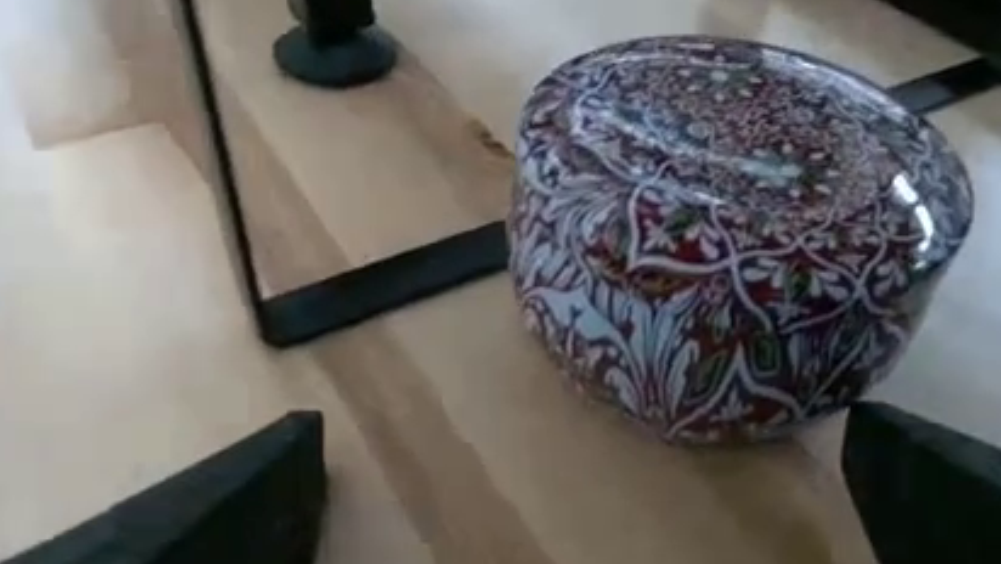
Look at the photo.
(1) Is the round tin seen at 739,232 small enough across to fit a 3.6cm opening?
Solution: no
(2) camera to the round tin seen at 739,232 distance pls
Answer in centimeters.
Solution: about 9.0cm
